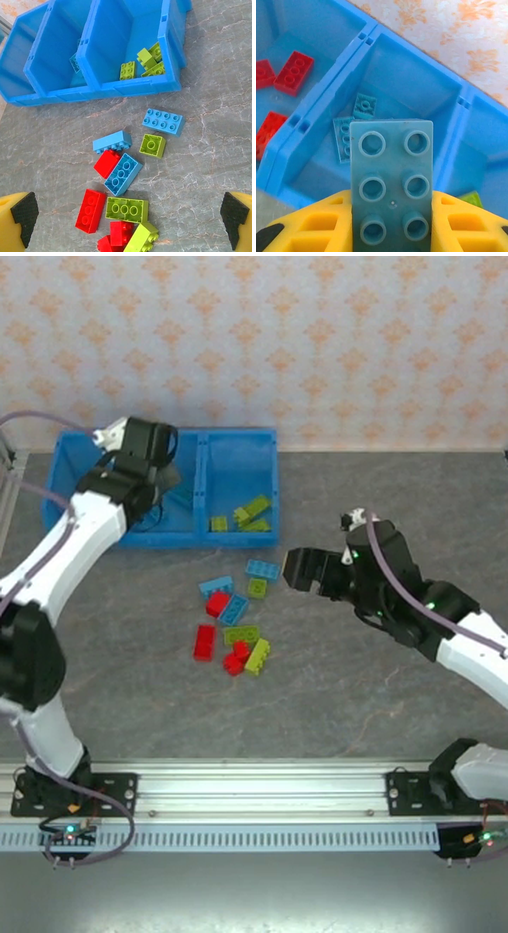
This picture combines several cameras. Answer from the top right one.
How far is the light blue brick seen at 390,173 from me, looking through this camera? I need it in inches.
2.9 inches

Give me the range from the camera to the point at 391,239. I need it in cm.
7.5 centimetres

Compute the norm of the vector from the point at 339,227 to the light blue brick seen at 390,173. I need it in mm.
24 millimetres

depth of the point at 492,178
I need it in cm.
35.1 centimetres

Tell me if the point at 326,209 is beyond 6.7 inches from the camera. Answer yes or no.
no

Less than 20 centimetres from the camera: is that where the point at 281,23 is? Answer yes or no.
no

